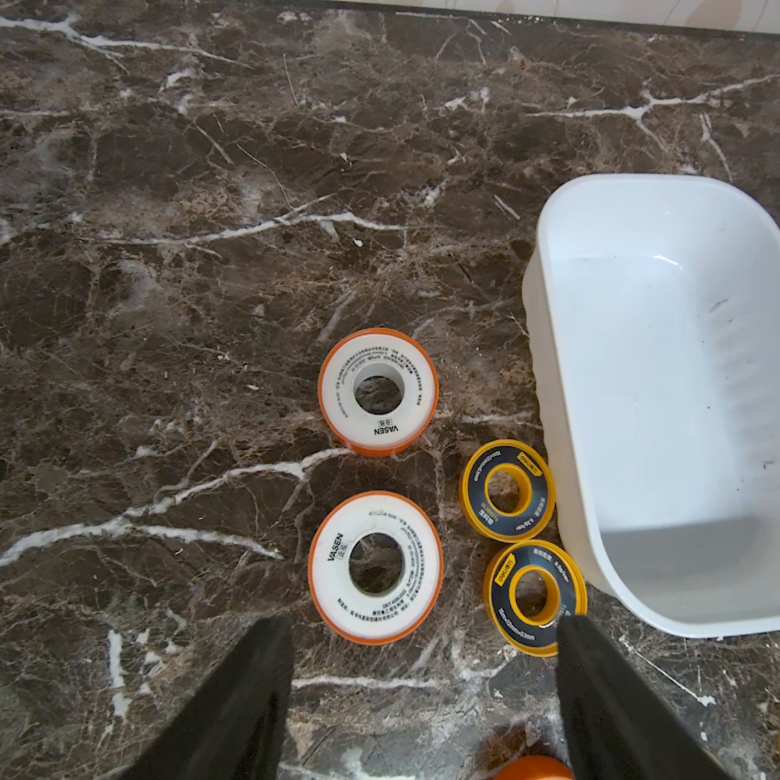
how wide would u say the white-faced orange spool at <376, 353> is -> 71 mm
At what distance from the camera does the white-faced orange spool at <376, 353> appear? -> 268 mm
